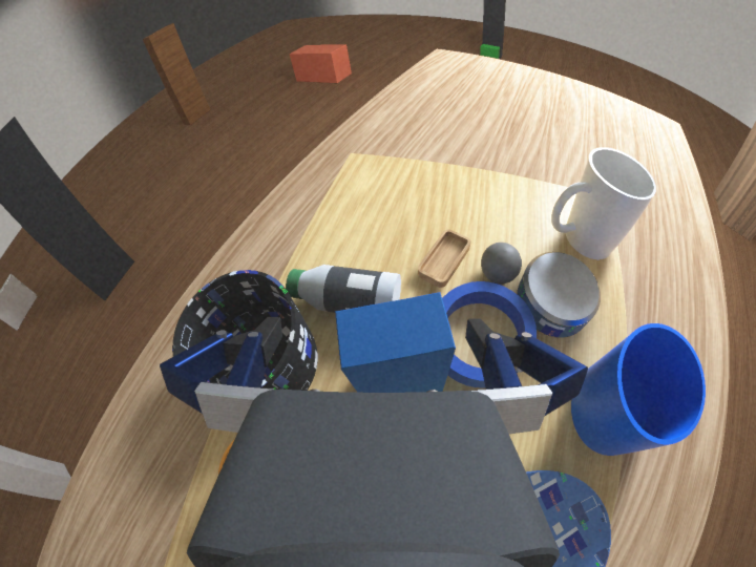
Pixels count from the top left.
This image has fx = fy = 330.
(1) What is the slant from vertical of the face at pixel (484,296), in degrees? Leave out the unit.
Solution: 2
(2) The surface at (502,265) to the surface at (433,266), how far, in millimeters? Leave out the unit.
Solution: 77
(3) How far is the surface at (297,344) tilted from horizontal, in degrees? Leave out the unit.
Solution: 89
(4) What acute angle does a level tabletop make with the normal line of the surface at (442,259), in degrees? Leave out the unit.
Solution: 90
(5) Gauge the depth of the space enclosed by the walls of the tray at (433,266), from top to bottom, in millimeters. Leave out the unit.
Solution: 8
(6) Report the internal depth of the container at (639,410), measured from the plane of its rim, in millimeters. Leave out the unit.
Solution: 84
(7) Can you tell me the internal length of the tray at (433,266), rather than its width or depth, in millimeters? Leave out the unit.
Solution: 61
